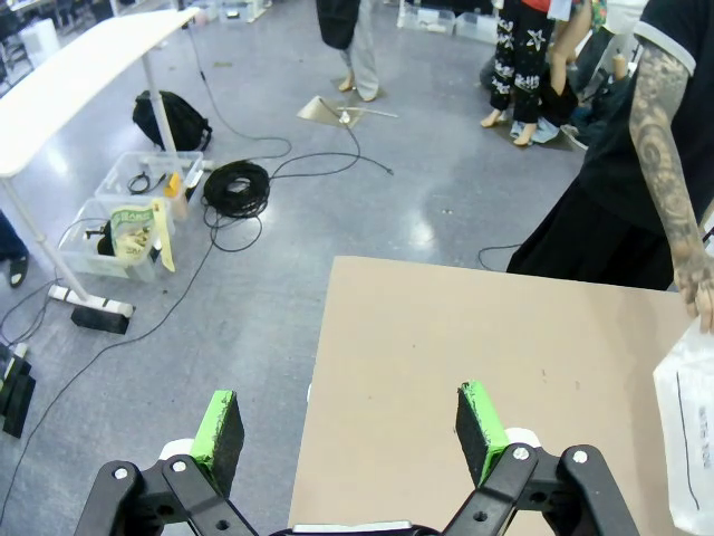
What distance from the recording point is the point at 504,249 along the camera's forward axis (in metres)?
1.835

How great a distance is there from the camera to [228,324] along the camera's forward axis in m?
1.644

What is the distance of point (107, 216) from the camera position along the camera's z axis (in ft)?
6.439

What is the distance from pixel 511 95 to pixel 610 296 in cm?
210.7

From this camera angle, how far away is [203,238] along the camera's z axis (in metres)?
1.921

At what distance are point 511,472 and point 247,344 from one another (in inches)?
62.47

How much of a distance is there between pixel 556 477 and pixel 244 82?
3.297 m

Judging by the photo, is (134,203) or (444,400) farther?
(134,203)

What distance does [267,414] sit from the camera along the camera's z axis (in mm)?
1422

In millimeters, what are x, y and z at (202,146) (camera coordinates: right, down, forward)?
(-914, -814, 2344)

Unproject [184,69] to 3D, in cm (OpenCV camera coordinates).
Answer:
(-145.4, -183.8, 307.9)

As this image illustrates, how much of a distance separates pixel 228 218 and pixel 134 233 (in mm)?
492

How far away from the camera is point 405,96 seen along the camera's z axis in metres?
2.667

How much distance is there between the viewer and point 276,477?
1289 mm

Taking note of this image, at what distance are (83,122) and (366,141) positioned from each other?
7.962 ft

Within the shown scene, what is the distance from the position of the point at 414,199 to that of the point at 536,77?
109.5 centimetres

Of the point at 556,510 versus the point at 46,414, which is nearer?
the point at 556,510

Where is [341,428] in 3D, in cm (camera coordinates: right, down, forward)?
(-0.8, 19.2, 48.9)

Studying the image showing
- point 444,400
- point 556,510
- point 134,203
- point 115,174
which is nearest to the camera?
point 556,510

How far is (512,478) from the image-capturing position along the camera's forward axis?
0.272 feet

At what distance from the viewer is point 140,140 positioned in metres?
2.518

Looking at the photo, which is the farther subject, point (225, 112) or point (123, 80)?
point (123, 80)

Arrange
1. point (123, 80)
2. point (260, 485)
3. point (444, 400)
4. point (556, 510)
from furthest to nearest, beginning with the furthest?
1. point (123, 80)
2. point (260, 485)
3. point (444, 400)
4. point (556, 510)
